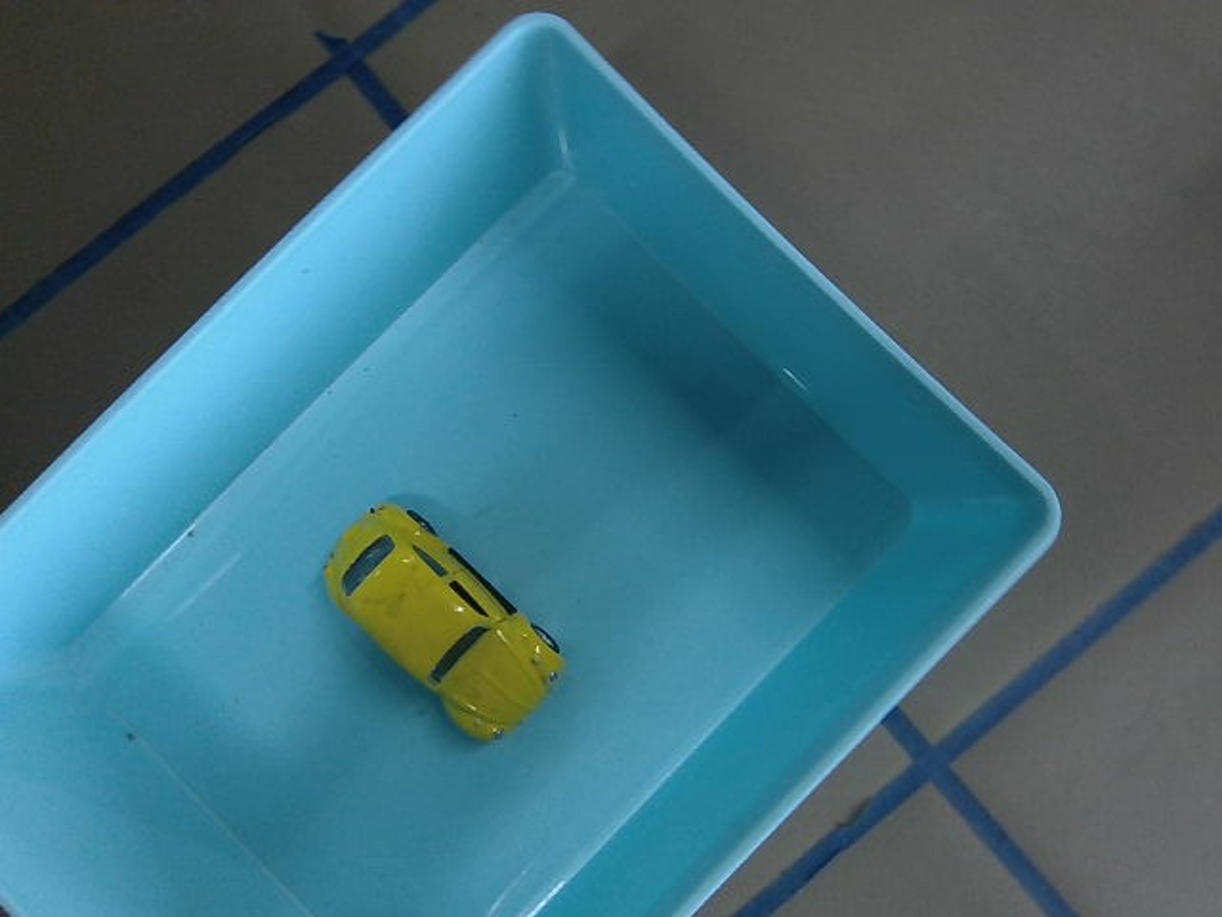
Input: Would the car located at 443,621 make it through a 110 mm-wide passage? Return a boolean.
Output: True
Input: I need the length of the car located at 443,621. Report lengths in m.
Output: 0.106 m.
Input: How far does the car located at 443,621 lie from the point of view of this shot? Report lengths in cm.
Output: 33.9 cm.
